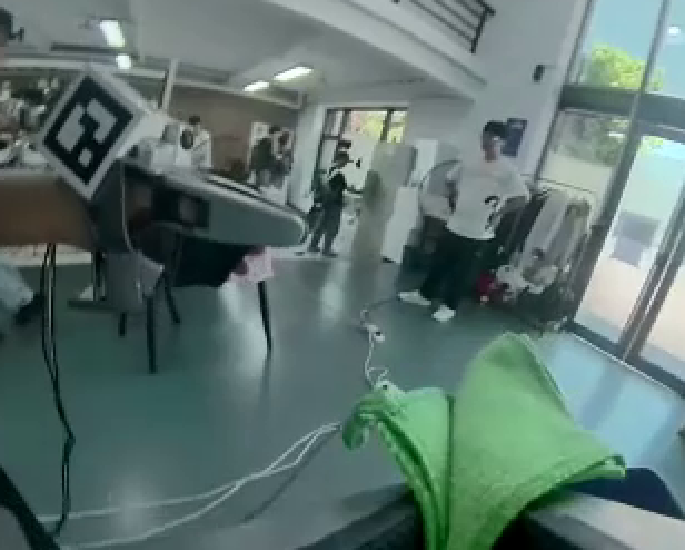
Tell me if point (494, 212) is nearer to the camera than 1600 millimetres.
nope

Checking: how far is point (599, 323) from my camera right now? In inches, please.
Approximately 105.2 inches.

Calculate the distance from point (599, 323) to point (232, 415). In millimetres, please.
Roughly 3303 millimetres.

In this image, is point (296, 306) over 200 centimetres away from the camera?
yep

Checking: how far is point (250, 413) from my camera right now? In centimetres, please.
147.7 centimetres, roughly.

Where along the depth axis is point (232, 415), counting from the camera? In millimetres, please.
Roughly 1453 millimetres.

